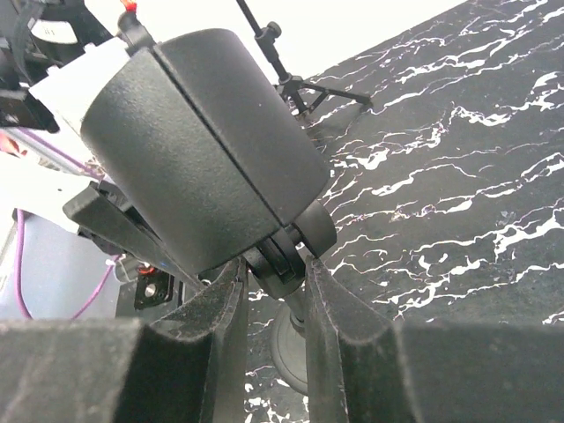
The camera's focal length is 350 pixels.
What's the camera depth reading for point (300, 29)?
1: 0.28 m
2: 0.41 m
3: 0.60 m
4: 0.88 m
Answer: 3
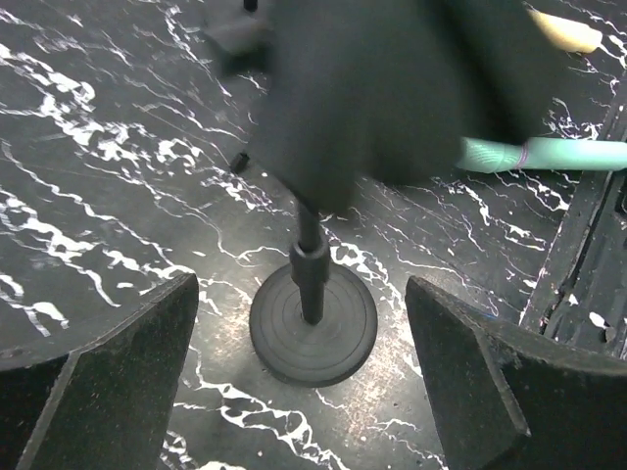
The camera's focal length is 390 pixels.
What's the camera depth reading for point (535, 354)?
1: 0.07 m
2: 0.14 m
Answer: 1
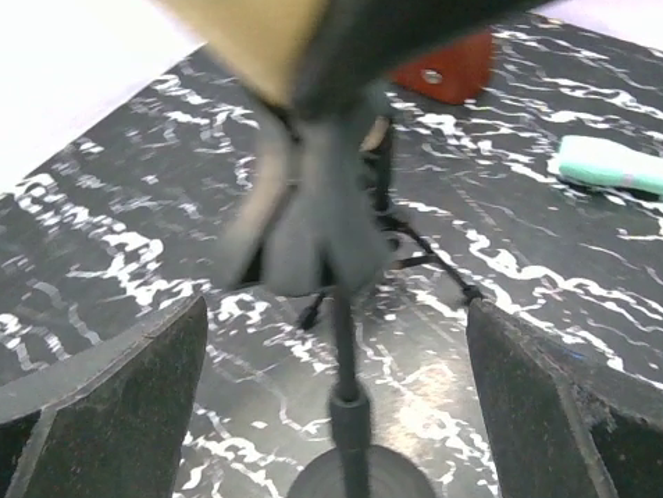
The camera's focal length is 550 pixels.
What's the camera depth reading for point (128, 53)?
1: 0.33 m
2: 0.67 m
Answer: 2
